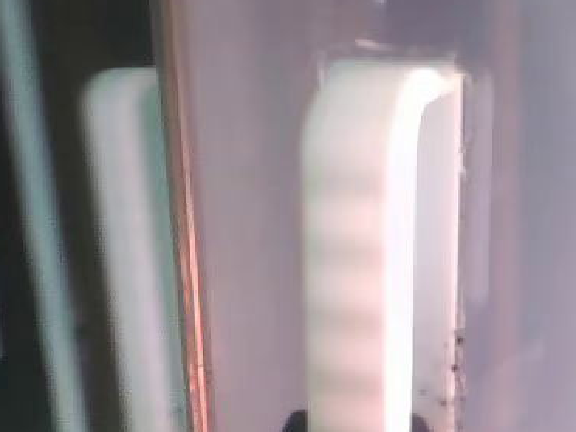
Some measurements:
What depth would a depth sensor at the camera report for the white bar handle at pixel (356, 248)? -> 8.5 centimeters
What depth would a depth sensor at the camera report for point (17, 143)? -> 24.8 centimeters
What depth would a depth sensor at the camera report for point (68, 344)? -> 25.8 centimeters
